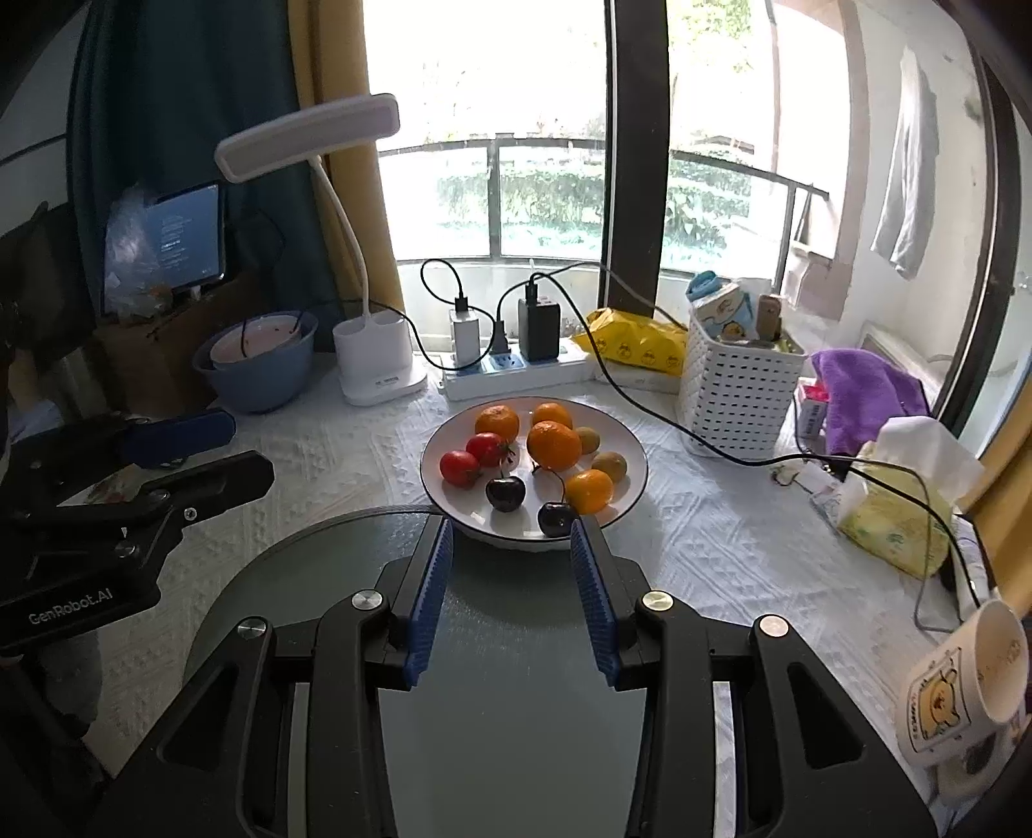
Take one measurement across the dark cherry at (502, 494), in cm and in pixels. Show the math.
True size ≈ 2.8 cm
Edge pixels: (486, 494), (525, 494)
Size in the image = 525 − 486 = 39 px
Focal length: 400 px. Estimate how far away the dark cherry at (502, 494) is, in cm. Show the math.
Depth = focal length × true size / size in the image = 400 × 2.8 / 39 = 28.7 cm
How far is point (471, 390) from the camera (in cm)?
43.0
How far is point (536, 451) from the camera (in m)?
0.311
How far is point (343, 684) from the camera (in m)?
0.052
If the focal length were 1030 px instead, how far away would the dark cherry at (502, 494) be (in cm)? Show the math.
Depth = focal length × true size / size in the image = 1030 × 2.8 / 39 = 73.9 cm
